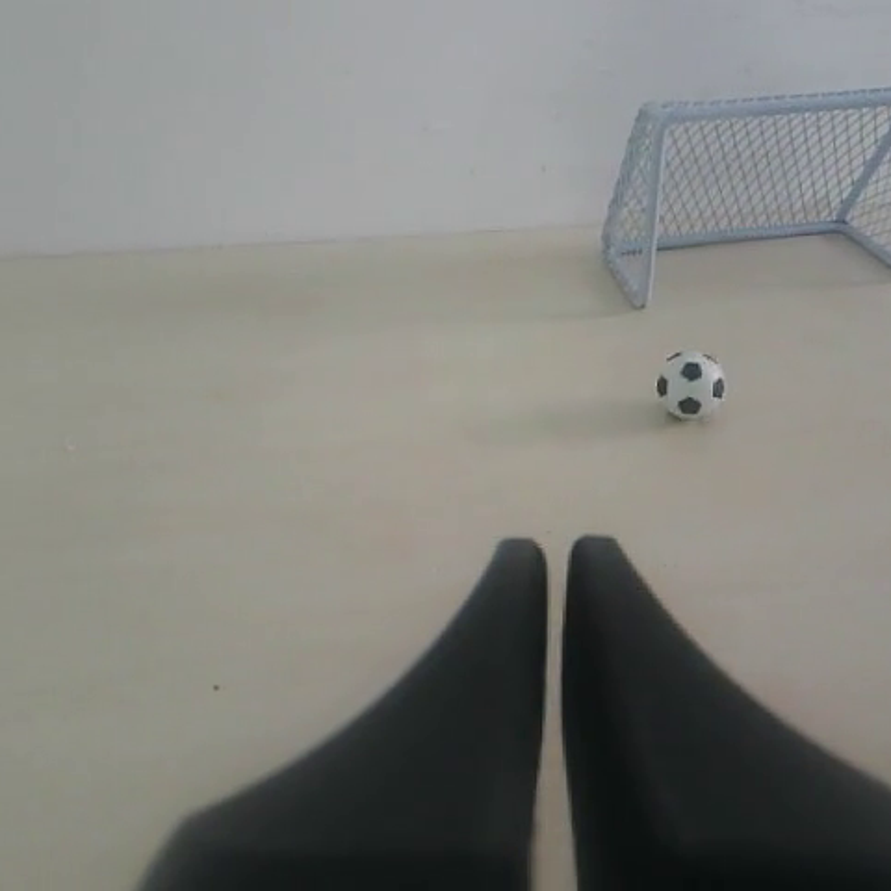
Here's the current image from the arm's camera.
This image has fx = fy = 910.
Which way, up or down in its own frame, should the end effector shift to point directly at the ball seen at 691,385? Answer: down
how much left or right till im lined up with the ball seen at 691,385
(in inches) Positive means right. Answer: 2.7
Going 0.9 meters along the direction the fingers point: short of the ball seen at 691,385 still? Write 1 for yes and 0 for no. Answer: 0
